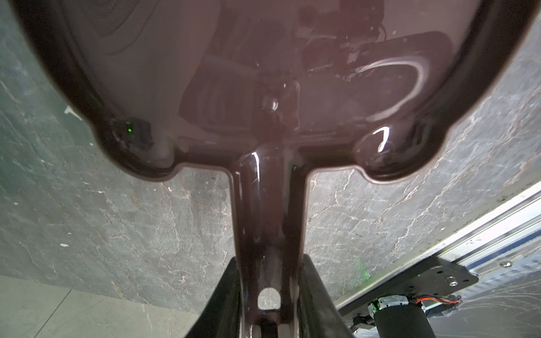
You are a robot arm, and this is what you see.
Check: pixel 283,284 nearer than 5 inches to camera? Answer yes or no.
yes

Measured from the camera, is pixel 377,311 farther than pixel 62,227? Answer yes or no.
yes

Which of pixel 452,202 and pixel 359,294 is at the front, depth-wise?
pixel 452,202

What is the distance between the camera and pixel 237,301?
2.5 inches

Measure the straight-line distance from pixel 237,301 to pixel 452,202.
7.9 inches

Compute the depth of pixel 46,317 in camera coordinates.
13.5 inches

